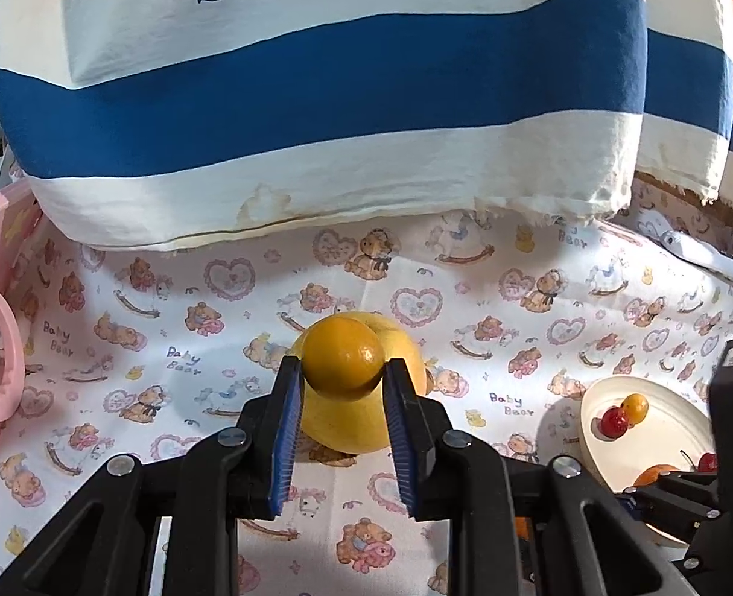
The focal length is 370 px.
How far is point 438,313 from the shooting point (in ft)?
0.865

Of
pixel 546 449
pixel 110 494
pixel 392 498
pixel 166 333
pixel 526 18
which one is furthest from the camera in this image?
pixel 166 333

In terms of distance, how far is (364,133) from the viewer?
16.8cm

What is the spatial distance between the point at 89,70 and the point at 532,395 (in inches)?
15.87

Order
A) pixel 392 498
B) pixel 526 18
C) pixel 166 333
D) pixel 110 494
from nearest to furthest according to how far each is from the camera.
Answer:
1. pixel 110 494
2. pixel 526 18
3. pixel 392 498
4. pixel 166 333

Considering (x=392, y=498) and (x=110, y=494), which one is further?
(x=392, y=498)

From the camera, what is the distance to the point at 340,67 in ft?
0.513

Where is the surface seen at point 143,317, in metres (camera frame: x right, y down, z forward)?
(-0.169, 0.017, 0.246)

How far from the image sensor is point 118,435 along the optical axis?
0.600 feet

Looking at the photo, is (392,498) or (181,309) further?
(181,309)

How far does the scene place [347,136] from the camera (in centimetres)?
16.7

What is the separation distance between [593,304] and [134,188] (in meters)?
0.329

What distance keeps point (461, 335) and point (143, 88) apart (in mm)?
269

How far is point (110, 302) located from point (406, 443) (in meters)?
0.263

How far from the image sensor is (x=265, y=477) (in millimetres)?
70

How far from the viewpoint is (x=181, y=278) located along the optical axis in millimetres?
237

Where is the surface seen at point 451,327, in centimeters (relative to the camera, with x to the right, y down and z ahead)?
(6.3, 2.2, 26.9)

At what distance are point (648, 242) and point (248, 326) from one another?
0.351 metres

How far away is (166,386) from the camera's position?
0.231 metres

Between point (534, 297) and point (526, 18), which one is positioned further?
point (534, 297)

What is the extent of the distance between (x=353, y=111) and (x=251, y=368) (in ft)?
0.644

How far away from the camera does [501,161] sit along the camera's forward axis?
0.167m

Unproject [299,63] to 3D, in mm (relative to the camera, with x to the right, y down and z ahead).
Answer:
(-32, -116, 156)
